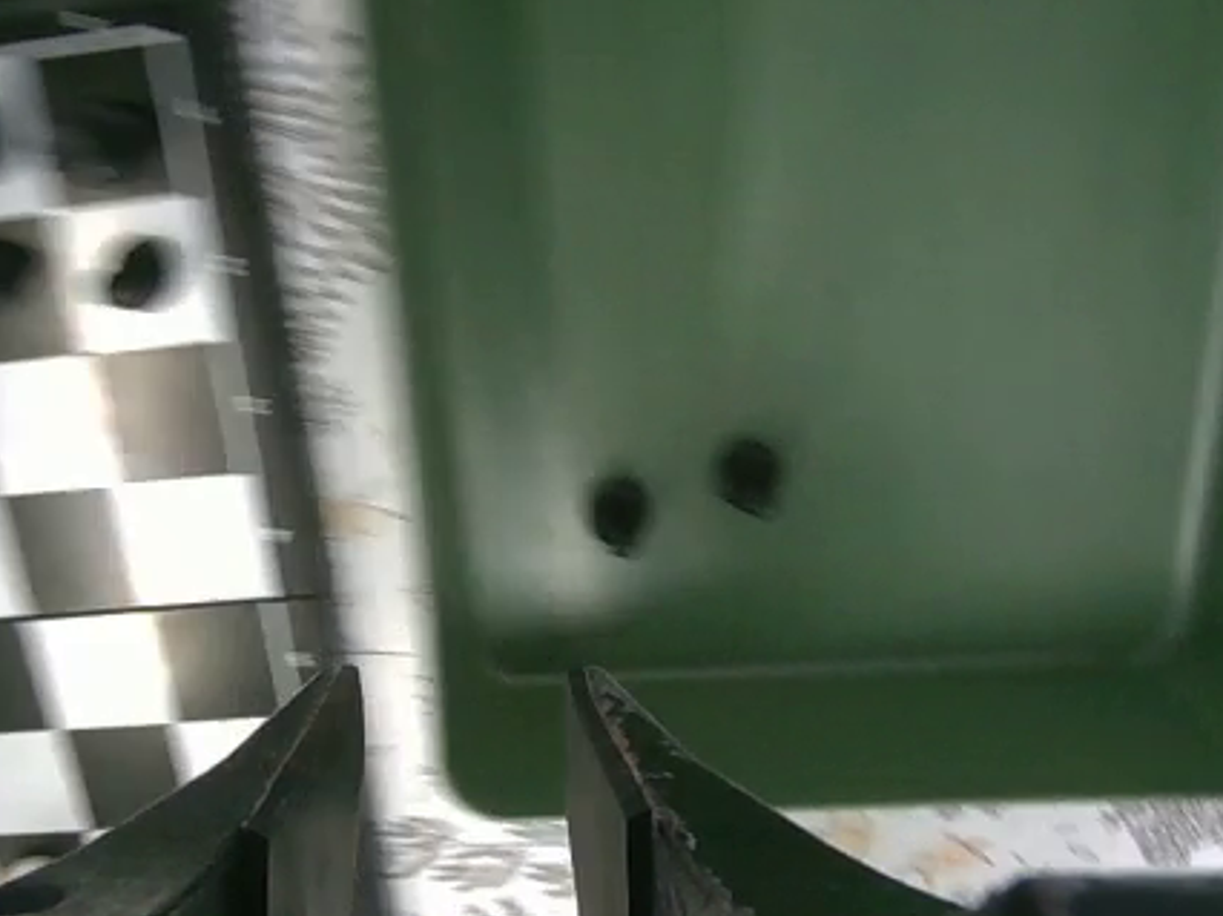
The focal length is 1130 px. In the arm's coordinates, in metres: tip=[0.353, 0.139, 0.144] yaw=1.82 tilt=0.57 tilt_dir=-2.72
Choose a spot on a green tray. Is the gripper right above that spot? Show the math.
Green tray: at (945, 179)
Going straight down, the gripper lands at: (518, 472)
Offset right in the picture ~ 0.091 m
Offset up in the picture ~ 0.067 m
Picture right, in the arm's axes = (cos(yaw), sin(yaw)) = (cos(1.82), sin(1.82)) = (-0.247, 0.969)
Picture up, in the arm's axes = (-sin(yaw), cos(yaw)) = (-0.969, -0.247)
Move = offset right * picture right + offset up * picture up = 0.091 * (-0.247, 0.969) + 0.067 * (-0.969, -0.247) = (-0.087, 0.072) m
New position = tip + move = (0.353, 0.139) + (-0.087, 0.072) = (0.266, 0.211) m
Distance to move = sqrt((-0.087)**2 + 0.072**2) = 0.113 m
Lined up (within 0.02 m)? 0.113 >= 0.02, so no
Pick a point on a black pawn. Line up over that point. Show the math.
Black pawn: at (618, 501)
Going straight down, the gripper lands at: (518, 472)
Offset right in the picture ~ 0.024 m
Offset up in the picture ~ -0.007 m
Picture right, in the arm's axes = (cos(yaw), sin(yaw)) = (cos(1.82), sin(1.82)) = (-0.247, 0.969)
Picture up, in the arm's axes = (-sin(yaw), cos(yaw)) = (-0.969, -0.247)
Move = offset right * picture right + offset up * picture up = 0.024 * (-0.247, 0.969) + (-0.007) * (-0.969, -0.247) = (0.001, 0.025) m
New position = tip + move = (0.353, 0.139) + (0.001, 0.025) = (0.354, 0.164) m
Distance to move = sqrt(0.001**2 + 0.025**2) = 0.025 m
Lined up before the move (within 0.02 m)? 0.025 >= 0.02, so no
